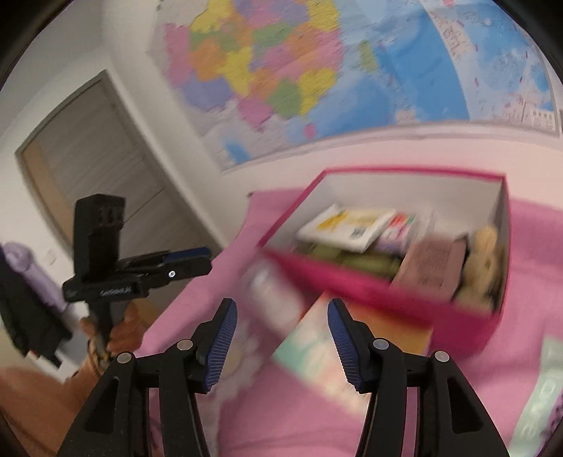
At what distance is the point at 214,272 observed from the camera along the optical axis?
49.4 cm

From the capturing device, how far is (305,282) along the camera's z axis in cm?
24.8

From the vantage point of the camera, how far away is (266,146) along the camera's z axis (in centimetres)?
46.3

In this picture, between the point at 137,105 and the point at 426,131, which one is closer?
the point at 426,131

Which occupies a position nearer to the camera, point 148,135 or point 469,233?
point 469,233

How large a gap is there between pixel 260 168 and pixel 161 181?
3.348ft

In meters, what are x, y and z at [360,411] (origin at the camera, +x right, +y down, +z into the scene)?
(0.056, 0.119, 0.117)

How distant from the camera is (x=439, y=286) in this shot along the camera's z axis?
0.498 ft

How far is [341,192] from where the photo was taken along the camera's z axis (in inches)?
13.83

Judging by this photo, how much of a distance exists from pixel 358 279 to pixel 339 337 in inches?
3.15

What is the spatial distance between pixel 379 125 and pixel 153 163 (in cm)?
139.3

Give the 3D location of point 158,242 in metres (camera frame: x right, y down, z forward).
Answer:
(-0.825, -0.035, 1.271)

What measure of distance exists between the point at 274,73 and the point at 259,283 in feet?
1.123

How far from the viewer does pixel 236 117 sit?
448 mm

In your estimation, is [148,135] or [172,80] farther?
[148,135]

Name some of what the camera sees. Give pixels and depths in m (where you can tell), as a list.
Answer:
- flat packet (317, 352): 0.171 m
- pink worktop (528, 246)
- pink box (387, 295): 0.150 m

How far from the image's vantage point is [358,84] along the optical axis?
0.217 metres

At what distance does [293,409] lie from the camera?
18.3 centimetres
